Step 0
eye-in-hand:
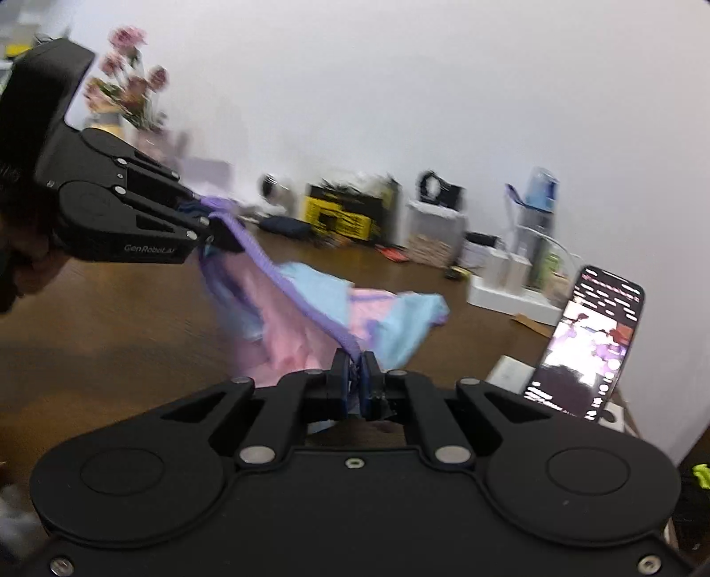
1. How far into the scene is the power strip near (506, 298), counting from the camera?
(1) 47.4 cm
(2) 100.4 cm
(1) 47.4 cm
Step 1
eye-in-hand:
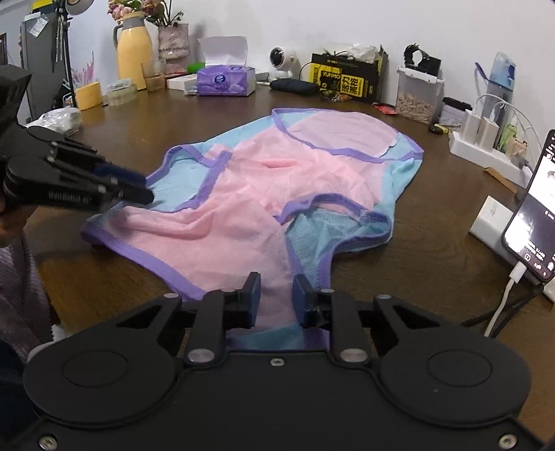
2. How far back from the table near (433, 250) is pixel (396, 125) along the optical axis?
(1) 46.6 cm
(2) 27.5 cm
(2) 27.5 cm
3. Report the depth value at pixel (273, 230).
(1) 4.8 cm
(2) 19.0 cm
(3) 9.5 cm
(2) 19.0 cm
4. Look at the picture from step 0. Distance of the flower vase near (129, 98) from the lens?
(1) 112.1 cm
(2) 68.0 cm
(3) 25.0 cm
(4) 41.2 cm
(2) 68.0 cm
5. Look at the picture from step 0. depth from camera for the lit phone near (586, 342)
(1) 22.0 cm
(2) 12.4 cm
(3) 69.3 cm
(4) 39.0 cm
(1) 22.0 cm
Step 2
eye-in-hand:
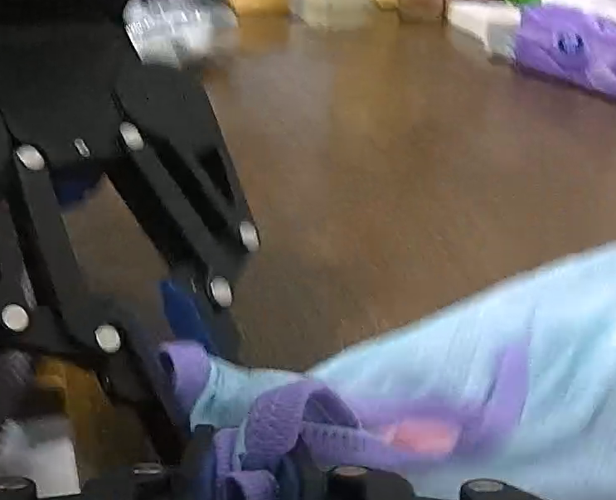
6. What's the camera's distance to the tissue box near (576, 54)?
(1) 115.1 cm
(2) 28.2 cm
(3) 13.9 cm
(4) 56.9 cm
(4) 56.9 cm
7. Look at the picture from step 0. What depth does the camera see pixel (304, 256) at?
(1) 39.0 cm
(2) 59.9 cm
(2) 59.9 cm
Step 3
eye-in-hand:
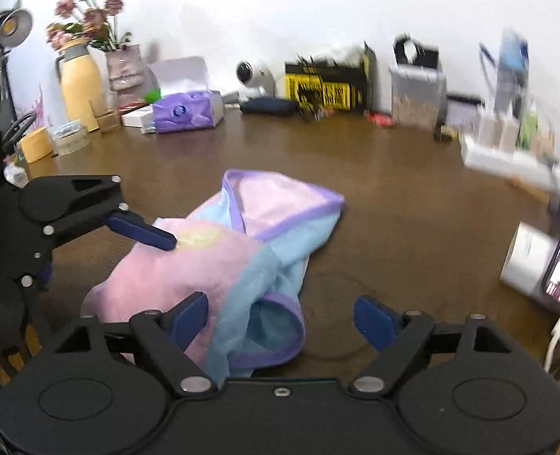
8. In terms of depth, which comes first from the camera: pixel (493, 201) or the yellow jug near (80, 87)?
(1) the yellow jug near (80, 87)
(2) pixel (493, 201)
(2) pixel (493, 201)
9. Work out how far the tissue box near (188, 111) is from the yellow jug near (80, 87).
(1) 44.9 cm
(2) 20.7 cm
(1) 44.9 cm
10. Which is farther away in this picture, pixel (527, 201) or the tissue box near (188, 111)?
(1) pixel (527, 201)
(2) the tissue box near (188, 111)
(2) the tissue box near (188, 111)
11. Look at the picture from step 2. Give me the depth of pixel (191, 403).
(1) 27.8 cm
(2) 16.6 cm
(2) 16.6 cm
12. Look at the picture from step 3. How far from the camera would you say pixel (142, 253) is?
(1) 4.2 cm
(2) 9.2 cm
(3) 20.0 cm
(3) 20.0 cm
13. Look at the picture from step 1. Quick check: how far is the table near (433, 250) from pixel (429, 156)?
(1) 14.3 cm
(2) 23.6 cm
(2) 23.6 cm
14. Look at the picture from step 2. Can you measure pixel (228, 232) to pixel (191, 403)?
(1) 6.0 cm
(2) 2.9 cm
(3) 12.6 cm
(1) 6.0 cm
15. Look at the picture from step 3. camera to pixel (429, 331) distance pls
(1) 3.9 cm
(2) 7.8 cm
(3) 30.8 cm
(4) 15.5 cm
(2) 7.8 cm
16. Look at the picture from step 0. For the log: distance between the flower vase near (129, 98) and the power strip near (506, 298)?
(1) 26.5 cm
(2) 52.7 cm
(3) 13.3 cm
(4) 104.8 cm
(4) 104.8 cm
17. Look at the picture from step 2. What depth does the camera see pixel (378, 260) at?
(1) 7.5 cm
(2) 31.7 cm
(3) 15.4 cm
(2) 31.7 cm
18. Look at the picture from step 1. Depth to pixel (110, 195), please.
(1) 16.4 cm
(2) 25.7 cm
(1) 16.4 cm
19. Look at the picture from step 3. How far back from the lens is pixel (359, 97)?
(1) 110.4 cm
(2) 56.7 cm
(2) 56.7 cm
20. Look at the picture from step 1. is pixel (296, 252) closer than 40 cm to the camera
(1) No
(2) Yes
(2) Yes
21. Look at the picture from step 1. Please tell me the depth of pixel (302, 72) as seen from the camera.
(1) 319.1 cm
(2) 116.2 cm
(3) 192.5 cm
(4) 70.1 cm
(4) 70.1 cm
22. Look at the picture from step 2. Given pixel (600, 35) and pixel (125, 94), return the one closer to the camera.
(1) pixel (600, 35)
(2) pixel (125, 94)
(2) pixel (125, 94)
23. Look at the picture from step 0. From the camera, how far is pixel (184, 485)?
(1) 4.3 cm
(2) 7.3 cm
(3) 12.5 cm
(1) 4.3 cm
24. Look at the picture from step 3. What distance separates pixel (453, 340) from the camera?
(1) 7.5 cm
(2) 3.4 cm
(1) 7.5 cm
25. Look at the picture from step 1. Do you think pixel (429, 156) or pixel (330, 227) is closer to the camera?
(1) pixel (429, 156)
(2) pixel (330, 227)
(2) pixel (330, 227)
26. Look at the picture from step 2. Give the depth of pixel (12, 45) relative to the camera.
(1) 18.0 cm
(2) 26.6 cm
(1) 18.0 cm
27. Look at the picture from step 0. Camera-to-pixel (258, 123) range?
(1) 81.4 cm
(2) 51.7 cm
(1) 81.4 cm
